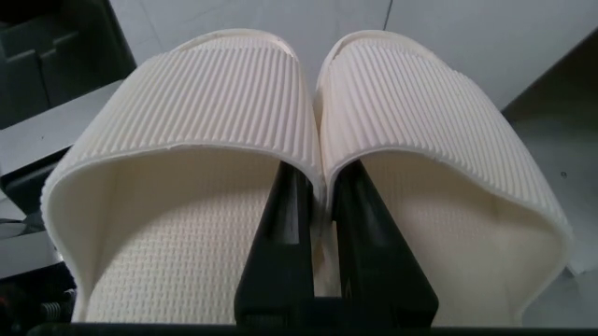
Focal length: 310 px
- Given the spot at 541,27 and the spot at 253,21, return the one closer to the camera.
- the spot at 541,27
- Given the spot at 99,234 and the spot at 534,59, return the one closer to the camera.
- the spot at 99,234
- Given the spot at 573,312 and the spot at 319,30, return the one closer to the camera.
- the spot at 573,312
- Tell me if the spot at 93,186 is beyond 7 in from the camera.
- no
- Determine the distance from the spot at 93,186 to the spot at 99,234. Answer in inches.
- roughly 0.9 in
